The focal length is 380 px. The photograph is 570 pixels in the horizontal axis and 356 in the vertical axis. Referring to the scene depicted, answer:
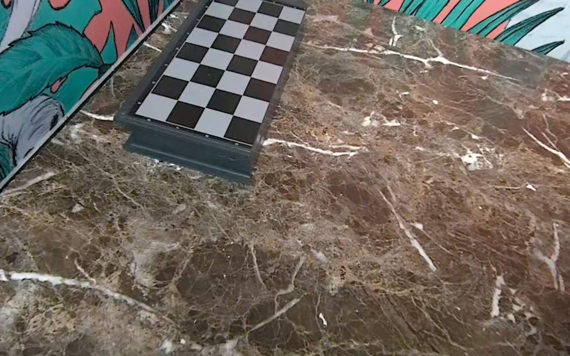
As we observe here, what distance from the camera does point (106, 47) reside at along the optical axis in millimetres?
488

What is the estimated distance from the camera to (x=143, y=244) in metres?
0.320

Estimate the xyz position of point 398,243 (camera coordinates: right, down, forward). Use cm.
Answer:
(10.2, 5.5, 34.3)

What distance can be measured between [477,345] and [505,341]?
0.083ft

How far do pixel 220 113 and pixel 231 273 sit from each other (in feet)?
0.455

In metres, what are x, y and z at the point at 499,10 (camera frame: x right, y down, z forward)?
(0.318, -0.233, 0.559)

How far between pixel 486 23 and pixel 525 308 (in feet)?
1.403

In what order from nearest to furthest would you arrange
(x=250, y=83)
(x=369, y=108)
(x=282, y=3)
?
1. (x=250, y=83)
2. (x=369, y=108)
3. (x=282, y=3)

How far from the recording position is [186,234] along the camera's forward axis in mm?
329

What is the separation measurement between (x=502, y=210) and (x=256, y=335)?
26.4cm

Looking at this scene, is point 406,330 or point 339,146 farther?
point 339,146

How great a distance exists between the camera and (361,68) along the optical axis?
1.590 ft

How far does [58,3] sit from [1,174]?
0.559 feet

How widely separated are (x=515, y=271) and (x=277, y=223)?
0.216 m

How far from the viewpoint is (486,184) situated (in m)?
0.393

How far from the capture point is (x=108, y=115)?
1.305 ft

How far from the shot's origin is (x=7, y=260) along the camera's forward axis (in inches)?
11.92

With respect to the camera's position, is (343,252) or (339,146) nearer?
(343,252)

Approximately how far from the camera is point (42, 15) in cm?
38.0

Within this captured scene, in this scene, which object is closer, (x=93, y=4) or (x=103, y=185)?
(x=103, y=185)

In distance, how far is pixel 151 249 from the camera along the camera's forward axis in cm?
31.9

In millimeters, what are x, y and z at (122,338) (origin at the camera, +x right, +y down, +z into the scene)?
(-115, 106, 278)

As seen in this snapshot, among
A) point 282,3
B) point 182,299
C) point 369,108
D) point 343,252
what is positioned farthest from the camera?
point 282,3
